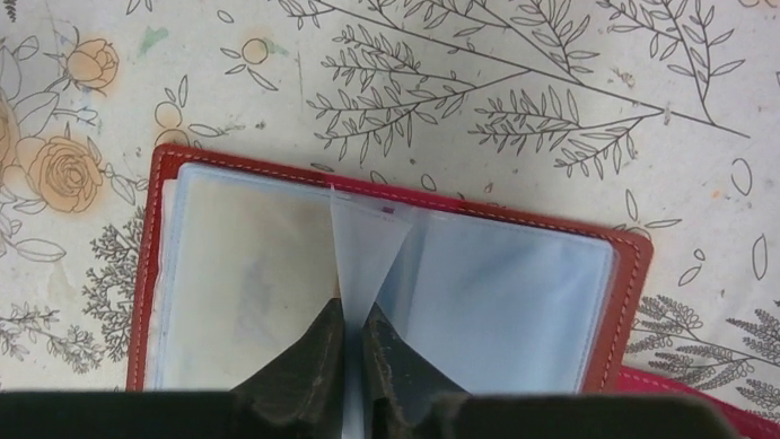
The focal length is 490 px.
**gripper has to go left to reach the red strap near (631, 379)? (Y/N)**
N

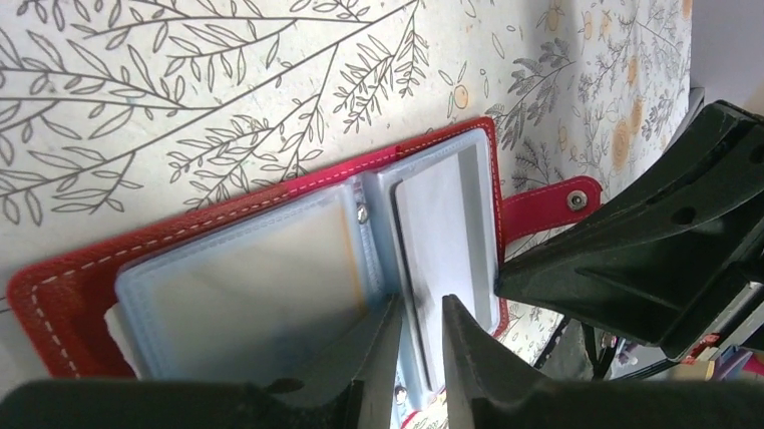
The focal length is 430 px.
**gripper has to go left to reach the thin grey leaf near (113, 124)? (Y/N)**
Y

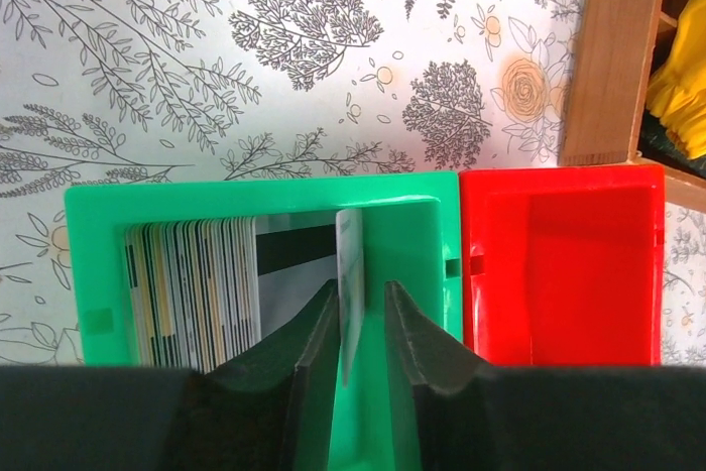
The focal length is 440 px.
**gripper has to go left to reach the red bin near (562, 224)? (Y/N)**
N

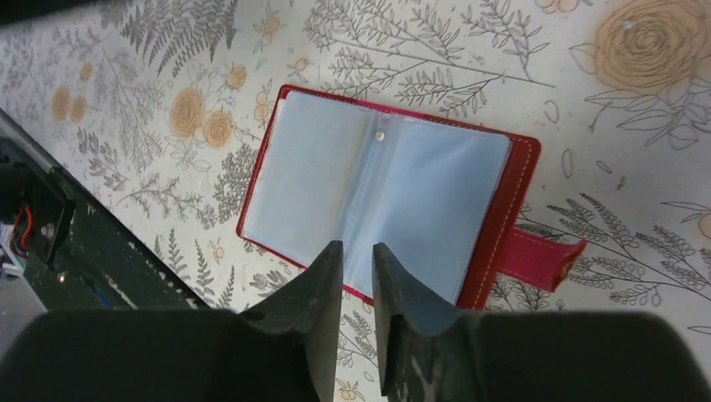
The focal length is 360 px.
**gripper has to go left to reach the red strap near (539, 259)? (Y/N)**
N

